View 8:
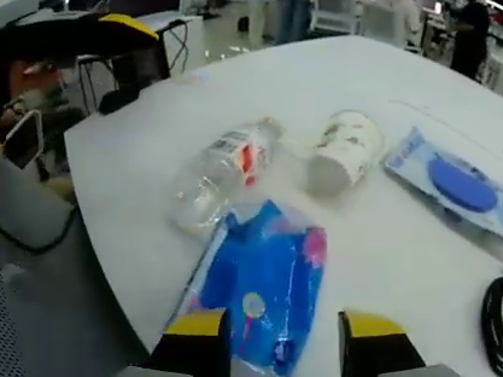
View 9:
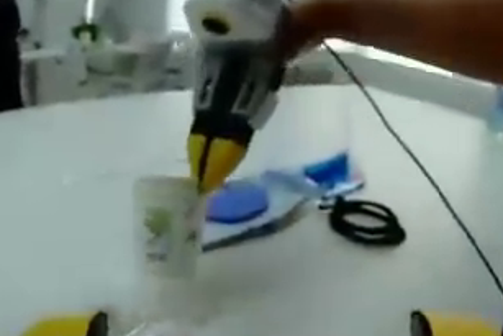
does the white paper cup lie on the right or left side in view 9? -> left
